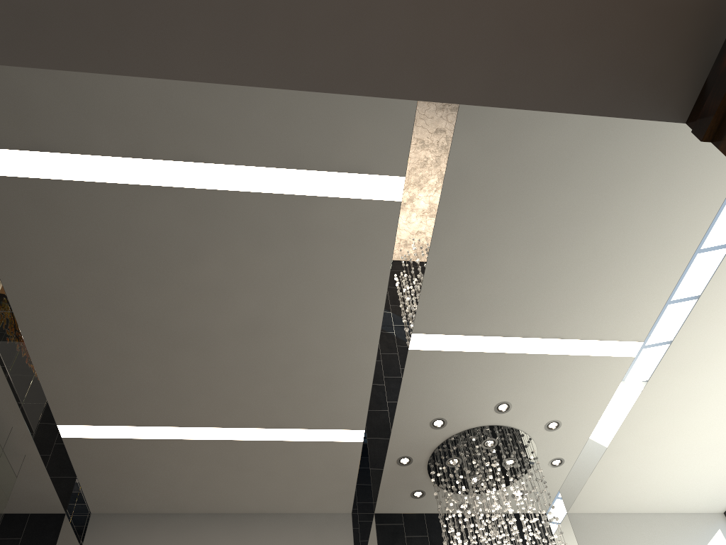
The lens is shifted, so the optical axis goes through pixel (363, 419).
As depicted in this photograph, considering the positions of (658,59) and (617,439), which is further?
(617,439)

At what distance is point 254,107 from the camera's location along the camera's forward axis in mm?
4180

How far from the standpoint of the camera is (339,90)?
3.97 ft

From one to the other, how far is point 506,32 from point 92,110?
3873 mm

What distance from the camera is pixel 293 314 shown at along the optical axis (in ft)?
18.0

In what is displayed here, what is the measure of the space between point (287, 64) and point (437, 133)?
3573 millimetres

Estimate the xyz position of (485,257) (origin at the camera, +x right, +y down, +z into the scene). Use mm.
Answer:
(1040, -1373, 5199)

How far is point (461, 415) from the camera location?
21.8ft

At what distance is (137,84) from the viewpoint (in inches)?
158

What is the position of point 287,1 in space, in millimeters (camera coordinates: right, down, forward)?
(-135, -748, 1096)

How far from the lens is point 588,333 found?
5914 millimetres

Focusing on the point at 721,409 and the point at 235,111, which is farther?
the point at 721,409

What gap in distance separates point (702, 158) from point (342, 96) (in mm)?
2794

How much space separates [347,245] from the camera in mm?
5019

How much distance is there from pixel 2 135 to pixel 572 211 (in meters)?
4.24

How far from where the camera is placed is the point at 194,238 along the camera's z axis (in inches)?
192

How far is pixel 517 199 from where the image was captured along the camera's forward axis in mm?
4819

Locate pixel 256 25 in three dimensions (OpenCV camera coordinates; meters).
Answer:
(-0.20, -0.72, 1.12)

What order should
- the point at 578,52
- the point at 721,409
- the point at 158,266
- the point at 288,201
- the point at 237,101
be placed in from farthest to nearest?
the point at 721,409 → the point at 158,266 → the point at 288,201 → the point at 237,101 → the point at 578,52

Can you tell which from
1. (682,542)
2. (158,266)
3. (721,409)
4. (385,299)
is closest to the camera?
(158,266)

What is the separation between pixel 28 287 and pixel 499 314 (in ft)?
13.4

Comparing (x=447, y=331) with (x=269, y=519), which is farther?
(x=269, y=519)

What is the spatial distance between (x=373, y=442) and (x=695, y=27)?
5824mm
